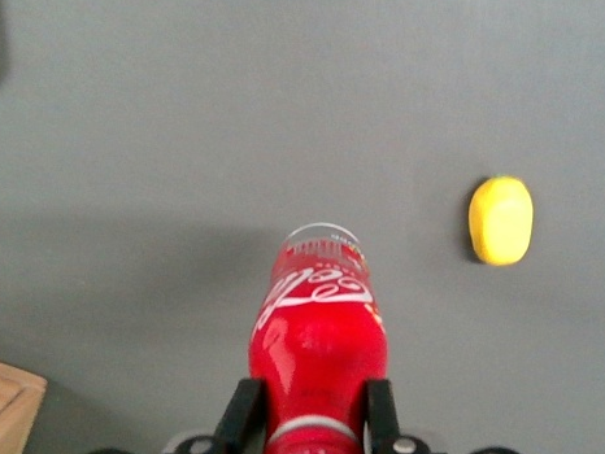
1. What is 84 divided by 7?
It's 12
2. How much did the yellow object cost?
Can't tell from the photo
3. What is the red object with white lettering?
Bottle
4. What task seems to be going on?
A gripper is holding a red bottle above a grey surface, seemingly to pick it up or move it.
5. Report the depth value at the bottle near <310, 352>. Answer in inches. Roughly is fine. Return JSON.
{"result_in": 6}
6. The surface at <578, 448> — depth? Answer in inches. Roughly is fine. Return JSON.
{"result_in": 21}
